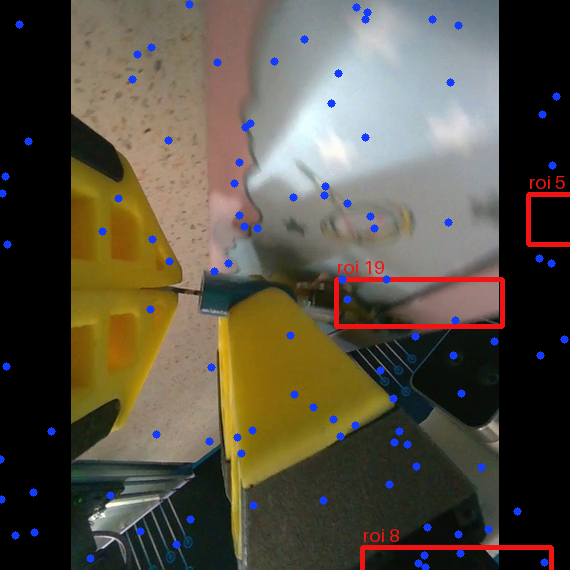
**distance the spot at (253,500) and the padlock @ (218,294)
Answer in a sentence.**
That's roughly 49 millimetres.

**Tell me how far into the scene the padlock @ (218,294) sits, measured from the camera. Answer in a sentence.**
The depth is 94 millimetres.

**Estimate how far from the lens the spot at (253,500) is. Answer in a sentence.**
Its depth is about 64 millimetres.

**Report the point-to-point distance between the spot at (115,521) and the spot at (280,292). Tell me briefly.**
approx 670 millimetres

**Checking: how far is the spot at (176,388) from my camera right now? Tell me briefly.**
About 372 millimetres from the camera.

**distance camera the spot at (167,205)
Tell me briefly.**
Estimated at 206 millimetres.

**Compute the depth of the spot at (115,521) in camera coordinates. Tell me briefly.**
Maybe 561 millimetres.

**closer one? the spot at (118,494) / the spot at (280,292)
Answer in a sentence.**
The spot at (280,292) is the nearer one.

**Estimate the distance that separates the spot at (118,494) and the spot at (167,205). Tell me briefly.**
Straight line: 458 millimetres.

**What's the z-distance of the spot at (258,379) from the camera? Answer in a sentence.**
It's about 73 millimetres away.

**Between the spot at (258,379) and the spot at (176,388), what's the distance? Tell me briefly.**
Roughly 331 millimetres.

